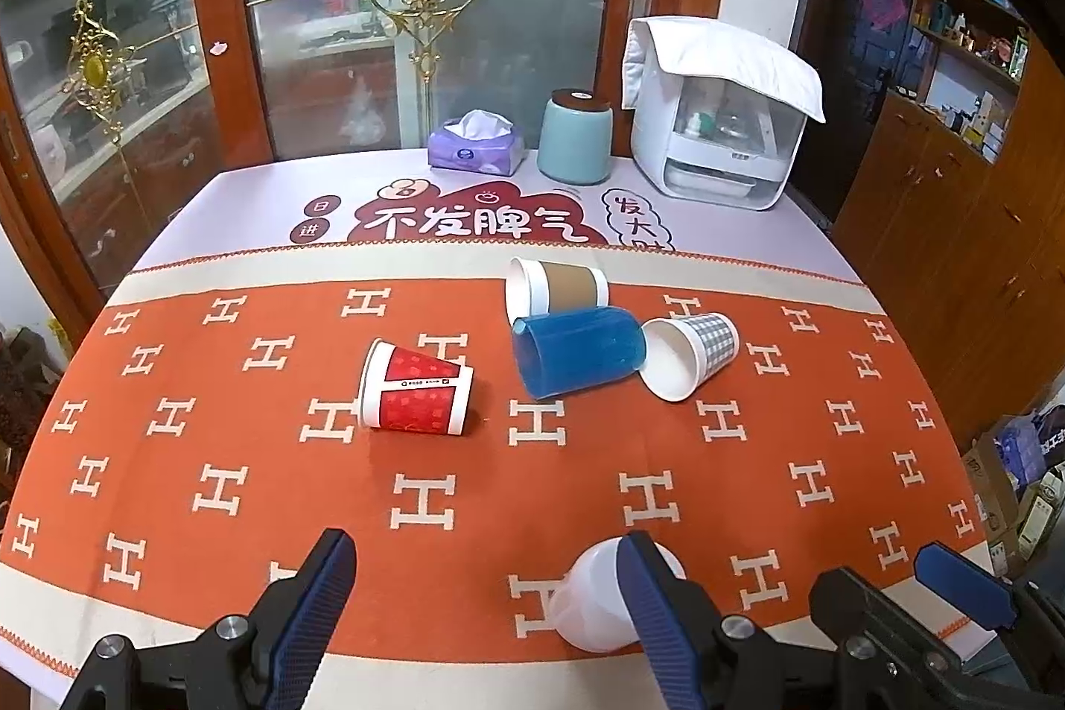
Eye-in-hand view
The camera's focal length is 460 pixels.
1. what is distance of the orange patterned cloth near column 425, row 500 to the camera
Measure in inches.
13.4 inches.
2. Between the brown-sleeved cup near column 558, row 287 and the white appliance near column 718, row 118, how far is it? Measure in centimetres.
45.9 centimetres.
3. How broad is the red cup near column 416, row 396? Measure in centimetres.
8.0 centimetres.
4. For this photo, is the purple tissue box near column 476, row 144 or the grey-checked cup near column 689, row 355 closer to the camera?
The grey-checked cup.
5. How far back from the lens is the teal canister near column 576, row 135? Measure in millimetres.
572 millimetres.
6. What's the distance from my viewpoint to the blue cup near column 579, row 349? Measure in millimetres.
362 millimetres.
